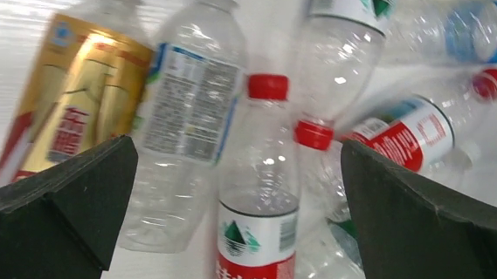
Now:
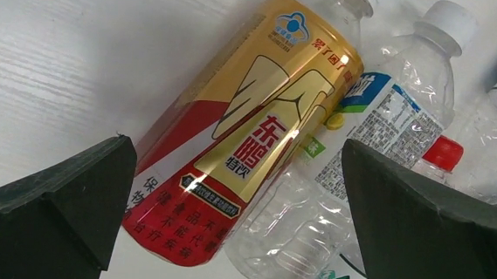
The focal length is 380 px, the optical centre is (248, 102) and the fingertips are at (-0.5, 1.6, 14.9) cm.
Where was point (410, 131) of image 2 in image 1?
[207, 78]
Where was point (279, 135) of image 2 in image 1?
[85, 120]
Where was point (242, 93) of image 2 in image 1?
[41, 99]
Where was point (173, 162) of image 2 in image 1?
[8, 171]
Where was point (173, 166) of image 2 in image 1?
[9, 175]
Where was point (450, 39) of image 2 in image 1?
out of view
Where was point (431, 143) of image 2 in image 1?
[236, 82]
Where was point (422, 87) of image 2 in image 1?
[202, 40]
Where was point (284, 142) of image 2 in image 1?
[91, 125]
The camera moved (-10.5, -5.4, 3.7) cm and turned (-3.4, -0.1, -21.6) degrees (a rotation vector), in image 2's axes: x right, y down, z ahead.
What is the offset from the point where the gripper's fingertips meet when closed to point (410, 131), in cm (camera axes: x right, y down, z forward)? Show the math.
In image 1: (207, 78)
Lens distortion: small
Corrected for the turn = (207, 78) rotated by (3.4, 0.1, 21.6) degrees = (223, 42)
Disparity in x = 223 − 410 = -187 px
Pixels from centre = 223 − 248 = -25 px
Depth = (focal length × move right − pixels from centre × move ahead) ÷ disparity = (380 × (-10.5) − (-25) × 3.7) ÷ (-187) = (-3990 − (-92.5)) ÷ (-187) = -3897.5 ÷ (-187) = 20.8 cm
Right of the camera = (x − centre x) × depth ÷ focal length = (410 − 248) × 20.8 ÷ 380 = 8.9 cm
Down from the camera = (y − centre y) × depth ÷ focal length = (131 − 102) × 20.8 ÷ 380 = 1.6 cm
Offset = (right, down, depth) − fingertips = (8.9, 1.6, 20.8) − (-0.5, 1.6, 14.9) = (9.4, 0.0, 5.9) cm
Between the fingers? no
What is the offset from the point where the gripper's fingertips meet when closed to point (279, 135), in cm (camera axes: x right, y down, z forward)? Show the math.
In image 1: (85, 120)
Lens distortion: small
Corrected for the turn = (85, 120) rotated by (3.4, 0.1, 21.6) degrees = (94, 37)
Disparity in x = 94 − 279 = -185 px
Pixels from centre = 94 − 248 = -154 px
Depth = (focal length × move right − pixels from centre × move ahead) ÷ disparity = (380 × (-10.5) − (-154) × 3.7) ÷ (-185) = (-3990 − (-569.8)) ÷ (-185) = -3420.2 ÷ (-185) = 18.5 cm
Right of the camera = (x − centre x) × depth ÷ focal length = (279 − 248) × 18.5 ÷ 380 = 1.5 cm
Down from the camera = (y − centre y) × depth ÷ focal length = (135 − 102) × 18.5 ÷ 380 = 1.6 cm
Offset = (right, down, depth) − fingertips = (1.5, 1.6, 18.5) − (-0.5, 1.6, 14.9) = (2.0, 0.0, 3.6) cm
Between the fingers? no
